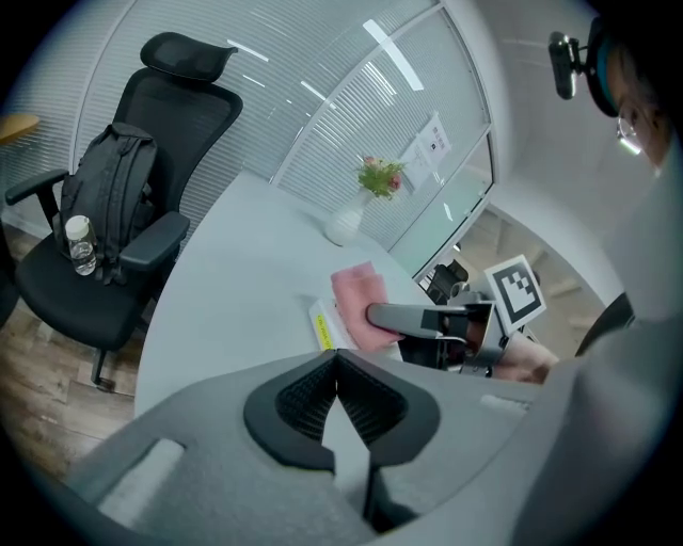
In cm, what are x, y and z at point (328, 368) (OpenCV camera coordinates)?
(-0.7, 6.0, 9.0)

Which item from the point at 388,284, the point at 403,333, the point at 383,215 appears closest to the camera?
the point at 403,333

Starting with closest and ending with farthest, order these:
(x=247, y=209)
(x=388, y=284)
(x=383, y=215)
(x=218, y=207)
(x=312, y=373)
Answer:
(x=312, y=373) < (x=218, y=207) < (x=247, y=209) < (x=388, y=284) < (x=383, y=215)

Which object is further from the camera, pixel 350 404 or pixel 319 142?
pixel 319 142

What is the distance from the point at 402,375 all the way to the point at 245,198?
48.8cm

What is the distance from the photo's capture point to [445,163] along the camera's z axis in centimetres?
103.2

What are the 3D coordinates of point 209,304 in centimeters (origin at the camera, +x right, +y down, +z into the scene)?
(-12.7, 3.4, 13.2)

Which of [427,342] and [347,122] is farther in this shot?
[347,122]

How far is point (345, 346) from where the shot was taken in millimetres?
164

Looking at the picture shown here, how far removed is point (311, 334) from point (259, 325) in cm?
6.2

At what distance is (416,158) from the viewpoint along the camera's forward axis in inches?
36.23

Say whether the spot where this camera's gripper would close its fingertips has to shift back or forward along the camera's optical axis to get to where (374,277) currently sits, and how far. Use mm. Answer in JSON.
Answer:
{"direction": "forward", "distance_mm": 92}

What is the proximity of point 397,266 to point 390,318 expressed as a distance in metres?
0.877

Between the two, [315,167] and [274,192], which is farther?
[315,167]

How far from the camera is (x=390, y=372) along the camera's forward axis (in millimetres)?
71

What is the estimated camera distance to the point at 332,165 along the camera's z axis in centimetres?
77.4

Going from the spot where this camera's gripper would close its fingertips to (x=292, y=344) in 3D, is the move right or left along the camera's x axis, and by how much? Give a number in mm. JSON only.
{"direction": "left", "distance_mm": 58}

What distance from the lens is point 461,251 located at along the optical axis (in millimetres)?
4934

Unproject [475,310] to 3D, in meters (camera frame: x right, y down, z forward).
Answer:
(0.130, 0.039, 0.126)

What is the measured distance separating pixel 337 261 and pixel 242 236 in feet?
0.798

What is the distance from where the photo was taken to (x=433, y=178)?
3.600ft

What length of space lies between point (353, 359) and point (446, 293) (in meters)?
2.147

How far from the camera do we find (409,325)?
15.1 cm

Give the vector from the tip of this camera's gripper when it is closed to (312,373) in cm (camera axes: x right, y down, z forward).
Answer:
(-2.2, 0.0, -3.5)

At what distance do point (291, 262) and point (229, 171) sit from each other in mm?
682

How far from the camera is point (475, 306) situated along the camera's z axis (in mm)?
126

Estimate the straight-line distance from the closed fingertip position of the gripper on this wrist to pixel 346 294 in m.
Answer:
0.088
